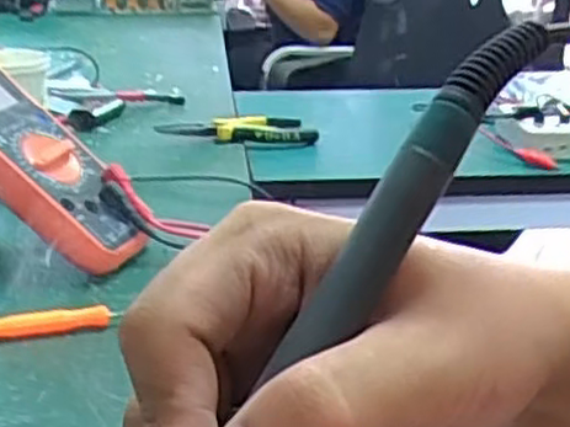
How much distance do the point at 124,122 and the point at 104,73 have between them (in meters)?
0.373

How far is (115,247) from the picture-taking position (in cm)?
55.5

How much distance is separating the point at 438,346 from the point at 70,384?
0.953ft

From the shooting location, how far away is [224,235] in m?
0.203

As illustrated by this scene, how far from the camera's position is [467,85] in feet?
0.684

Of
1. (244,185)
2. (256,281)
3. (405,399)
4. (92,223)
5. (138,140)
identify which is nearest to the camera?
(405,399)

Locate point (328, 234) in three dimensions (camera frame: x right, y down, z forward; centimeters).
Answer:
(1.0, 0.5, 21.1)

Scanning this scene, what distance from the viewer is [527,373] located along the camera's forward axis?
0.207 metres

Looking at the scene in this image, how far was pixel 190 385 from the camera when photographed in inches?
7.21

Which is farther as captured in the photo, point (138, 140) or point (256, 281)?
point (138, 140)

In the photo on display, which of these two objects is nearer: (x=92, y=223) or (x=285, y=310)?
(x=285, y=310)

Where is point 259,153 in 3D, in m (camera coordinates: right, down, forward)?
(-0.025, -0.057, 0.833)

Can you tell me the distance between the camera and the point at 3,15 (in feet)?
5.151

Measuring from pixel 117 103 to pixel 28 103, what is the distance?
0.362m

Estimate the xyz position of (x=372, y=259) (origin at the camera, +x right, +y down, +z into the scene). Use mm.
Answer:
(20, 11, 203)

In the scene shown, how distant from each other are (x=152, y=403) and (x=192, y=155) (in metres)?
0.608

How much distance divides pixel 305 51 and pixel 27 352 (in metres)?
1.755

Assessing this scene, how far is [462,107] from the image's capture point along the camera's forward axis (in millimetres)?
207

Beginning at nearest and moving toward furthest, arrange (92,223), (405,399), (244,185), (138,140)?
(405,399)
(92,223)
(244,185)
(138,140)

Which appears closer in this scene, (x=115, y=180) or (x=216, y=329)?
(x=216, y=329)

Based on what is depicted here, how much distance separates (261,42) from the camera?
2150 mm

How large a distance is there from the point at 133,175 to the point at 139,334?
22.94 inches

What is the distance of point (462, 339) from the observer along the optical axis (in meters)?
0.193
